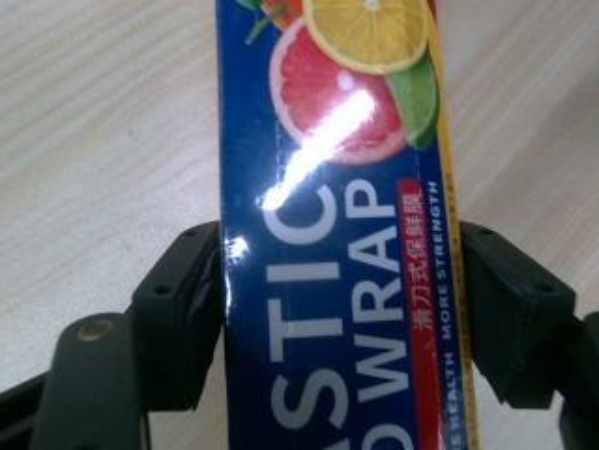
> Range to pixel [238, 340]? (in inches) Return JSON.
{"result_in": 2.5}
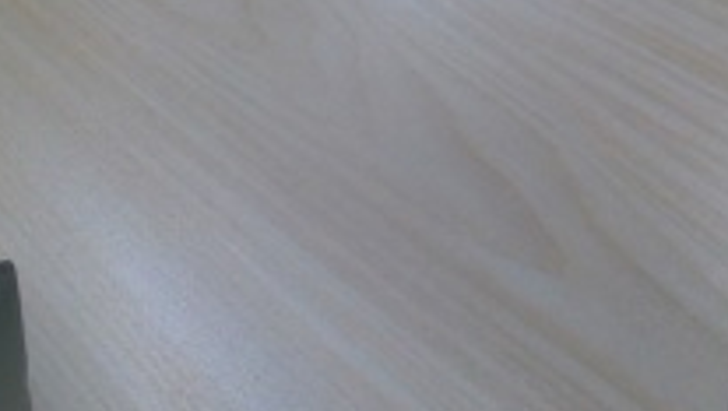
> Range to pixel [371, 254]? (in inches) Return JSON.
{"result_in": 6.6}
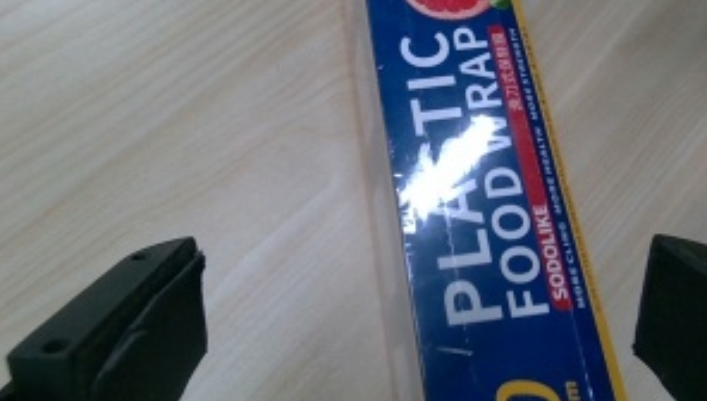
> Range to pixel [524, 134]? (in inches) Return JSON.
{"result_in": 5.6}
